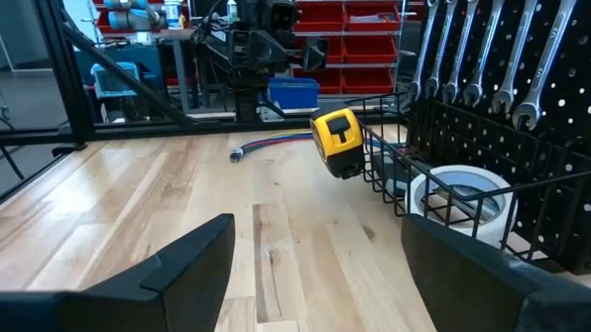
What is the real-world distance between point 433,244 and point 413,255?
0.039ft

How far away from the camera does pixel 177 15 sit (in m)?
2.396

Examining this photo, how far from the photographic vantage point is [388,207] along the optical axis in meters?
0.432

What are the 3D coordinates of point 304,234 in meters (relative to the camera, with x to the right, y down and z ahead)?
(0.011, 0.081, 0.381)

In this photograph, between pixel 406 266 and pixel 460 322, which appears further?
pixel 406 266

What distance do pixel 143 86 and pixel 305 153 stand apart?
375 mm

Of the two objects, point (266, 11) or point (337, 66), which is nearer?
point (266, 11)

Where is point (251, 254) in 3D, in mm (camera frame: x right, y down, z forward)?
(-49, 97, 350)

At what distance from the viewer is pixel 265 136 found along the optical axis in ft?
2.333

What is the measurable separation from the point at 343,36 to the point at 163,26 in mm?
1939

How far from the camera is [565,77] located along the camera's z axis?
27.2 centimetres

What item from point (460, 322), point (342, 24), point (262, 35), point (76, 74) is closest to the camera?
point (460, 322)

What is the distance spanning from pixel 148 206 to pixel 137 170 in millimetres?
135

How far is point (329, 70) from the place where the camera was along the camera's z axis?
3.661 m

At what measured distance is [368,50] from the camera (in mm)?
3663

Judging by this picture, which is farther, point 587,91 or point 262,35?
point 262,35

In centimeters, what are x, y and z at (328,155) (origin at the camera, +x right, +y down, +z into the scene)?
(4.0, -1.3, 39.2)

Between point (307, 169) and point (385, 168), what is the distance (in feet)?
0.505

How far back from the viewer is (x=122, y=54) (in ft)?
7.639

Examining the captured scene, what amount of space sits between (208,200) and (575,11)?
434mm

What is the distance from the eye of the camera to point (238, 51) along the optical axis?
2.007ft

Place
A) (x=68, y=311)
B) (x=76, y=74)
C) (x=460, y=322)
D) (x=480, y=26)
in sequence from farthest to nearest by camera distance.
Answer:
(x=76, y=74) → (x=480, y=26) → (x=460, y=322) → (x=68, y=311)

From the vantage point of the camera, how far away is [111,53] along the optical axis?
7.603ft
